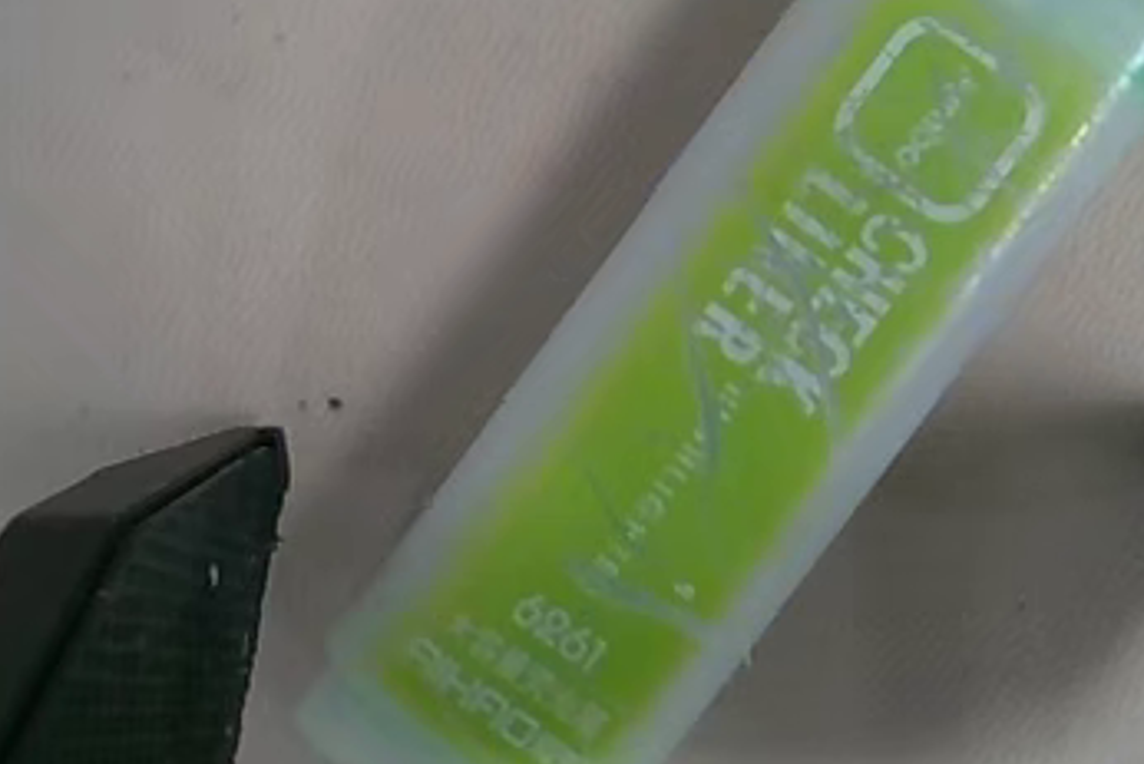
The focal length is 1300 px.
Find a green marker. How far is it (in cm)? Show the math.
Location: (861, 262)
Edge pixels: (754, 60), (1029, 267)
Apparent size = √((1029 - 754)² + (267 - 60)²) = 344 px
Actual size ≈ 2.2 cm
Distance from the camera = focal length × actual size / apparent size = 1300 × 2.2 / 344 = 8.3 cm
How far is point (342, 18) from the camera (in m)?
0.100
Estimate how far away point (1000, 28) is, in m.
0.080
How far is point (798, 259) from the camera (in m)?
0.082
